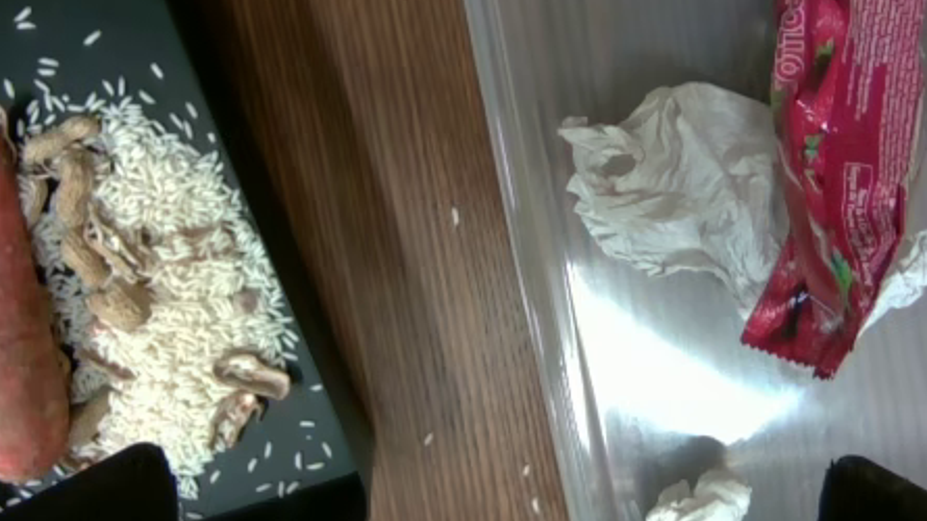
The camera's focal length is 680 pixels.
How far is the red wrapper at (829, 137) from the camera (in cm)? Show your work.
Real size: about 3.8 cm
Edges: (777, 132), (916, 147)
Apparent size = sqrt((916 - 777)^2 + (147 - 132)^2) = 140 px
Distance = focal length * real size / apparent size = 680 * 3.8 / 140 = 18.5 cm
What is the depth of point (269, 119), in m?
0.248
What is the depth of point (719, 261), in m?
0.220
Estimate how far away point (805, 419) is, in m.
0.260
